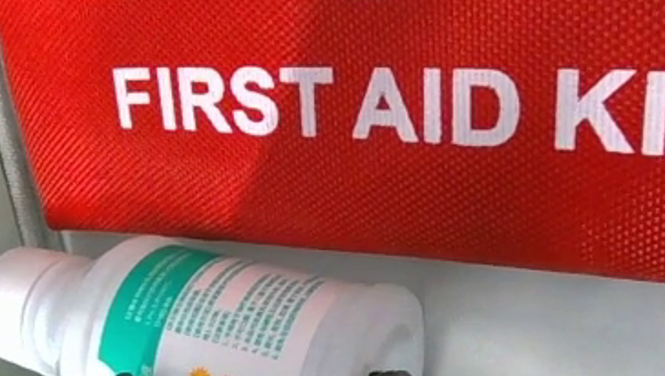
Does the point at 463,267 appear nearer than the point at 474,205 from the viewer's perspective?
No

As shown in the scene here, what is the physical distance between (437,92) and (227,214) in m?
0.052

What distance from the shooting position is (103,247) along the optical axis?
201 millimetres

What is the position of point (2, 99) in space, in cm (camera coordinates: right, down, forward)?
(-8.1, -2.2, 19.3)

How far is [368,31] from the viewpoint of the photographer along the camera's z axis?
0.132 m

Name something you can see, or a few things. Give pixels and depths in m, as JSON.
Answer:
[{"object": "bottle", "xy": [216, 342], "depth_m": 0.143}]

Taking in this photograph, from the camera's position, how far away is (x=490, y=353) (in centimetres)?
16.1

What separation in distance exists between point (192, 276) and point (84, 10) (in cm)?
5.7

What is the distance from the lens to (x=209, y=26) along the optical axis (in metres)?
0.145

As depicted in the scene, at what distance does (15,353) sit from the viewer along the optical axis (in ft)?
0.570

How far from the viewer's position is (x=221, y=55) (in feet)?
0.480

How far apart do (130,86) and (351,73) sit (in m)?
0.049

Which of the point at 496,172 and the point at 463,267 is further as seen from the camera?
the point at 463,267

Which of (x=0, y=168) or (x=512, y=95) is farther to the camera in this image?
(x=0, y=168)

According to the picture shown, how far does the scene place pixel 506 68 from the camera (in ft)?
0.401

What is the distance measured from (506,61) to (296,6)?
0.122ft

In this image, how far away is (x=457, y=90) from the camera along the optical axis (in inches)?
5.01

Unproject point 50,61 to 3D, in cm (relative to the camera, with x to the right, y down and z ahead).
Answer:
(-5.9, -2.6, 16.5)
